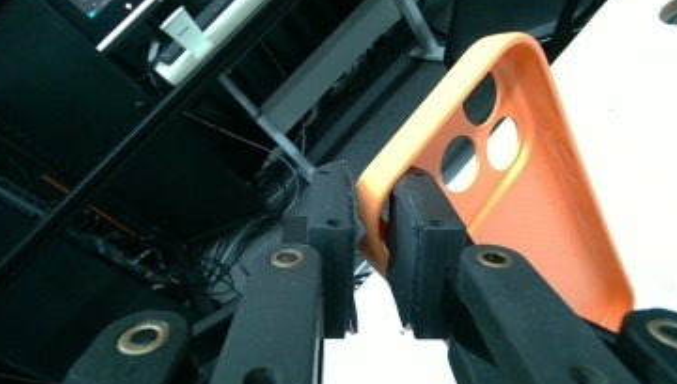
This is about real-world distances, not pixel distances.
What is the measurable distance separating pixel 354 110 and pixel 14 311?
56.18 inches

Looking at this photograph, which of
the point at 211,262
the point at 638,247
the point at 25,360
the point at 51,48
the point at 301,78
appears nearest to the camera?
the point at 638,247

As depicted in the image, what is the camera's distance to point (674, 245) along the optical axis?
0.233m

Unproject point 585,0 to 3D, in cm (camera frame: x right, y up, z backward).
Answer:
(44.6, 34.4, -72.8)

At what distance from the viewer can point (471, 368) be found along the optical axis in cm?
7.0

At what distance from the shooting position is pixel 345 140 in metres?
1.772

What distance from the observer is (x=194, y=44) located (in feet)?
3.406

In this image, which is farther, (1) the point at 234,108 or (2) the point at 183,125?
(1) the point at 234,108

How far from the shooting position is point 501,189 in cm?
15.1

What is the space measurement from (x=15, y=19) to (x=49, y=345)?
908mm

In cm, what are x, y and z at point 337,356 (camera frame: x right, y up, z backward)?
(-0.1, -13.2, -32.5)

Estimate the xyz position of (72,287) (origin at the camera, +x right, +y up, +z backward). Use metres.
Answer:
(-0.760, -0.271, -1.156)

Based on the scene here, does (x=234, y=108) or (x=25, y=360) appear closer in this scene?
(x=25, y=360)

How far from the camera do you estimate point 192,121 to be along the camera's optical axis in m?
1.560

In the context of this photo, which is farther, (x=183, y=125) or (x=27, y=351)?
(x=183, y=125)

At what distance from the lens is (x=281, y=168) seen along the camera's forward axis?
75.14 inches

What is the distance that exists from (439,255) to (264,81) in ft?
5.364

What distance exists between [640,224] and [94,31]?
139.5cm

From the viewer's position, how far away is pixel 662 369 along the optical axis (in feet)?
0.171

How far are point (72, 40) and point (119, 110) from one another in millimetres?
237

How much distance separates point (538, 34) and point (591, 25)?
1.315ft

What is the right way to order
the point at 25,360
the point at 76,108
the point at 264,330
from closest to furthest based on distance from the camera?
the point at 264,330 < the point at 25,360 < the point at 76,108

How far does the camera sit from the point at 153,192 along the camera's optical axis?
157.3cm
